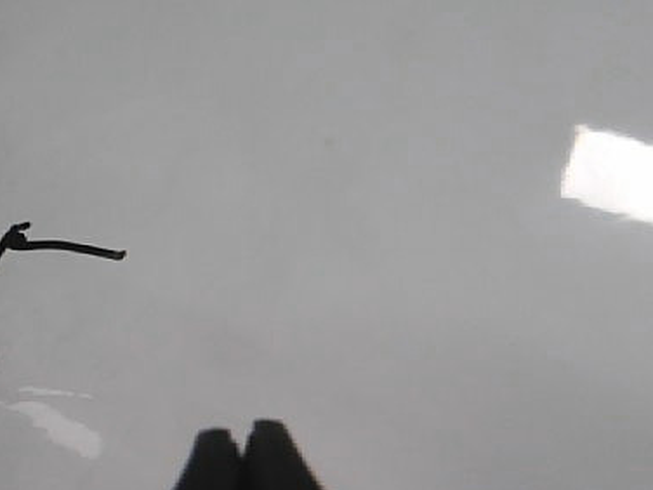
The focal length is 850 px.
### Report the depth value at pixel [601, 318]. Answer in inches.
11.7 inches

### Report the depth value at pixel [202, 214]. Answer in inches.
13.9 inches

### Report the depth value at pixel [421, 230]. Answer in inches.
12.7 inches

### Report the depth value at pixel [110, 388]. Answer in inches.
13.6 inches

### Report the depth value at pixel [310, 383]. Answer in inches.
12.6 inches

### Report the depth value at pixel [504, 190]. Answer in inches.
12.5 inches

